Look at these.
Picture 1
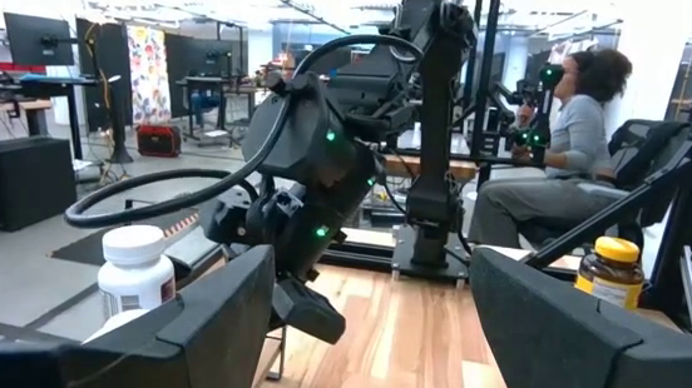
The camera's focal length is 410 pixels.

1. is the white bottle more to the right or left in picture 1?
Left
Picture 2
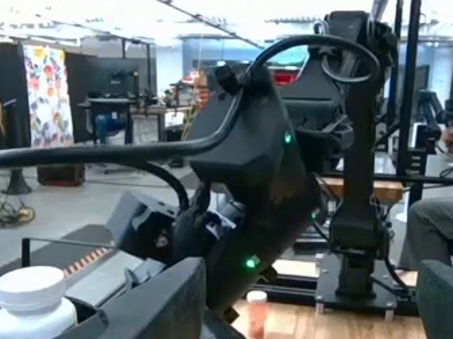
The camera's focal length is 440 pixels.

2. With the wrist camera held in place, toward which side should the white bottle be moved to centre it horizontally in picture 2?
Right
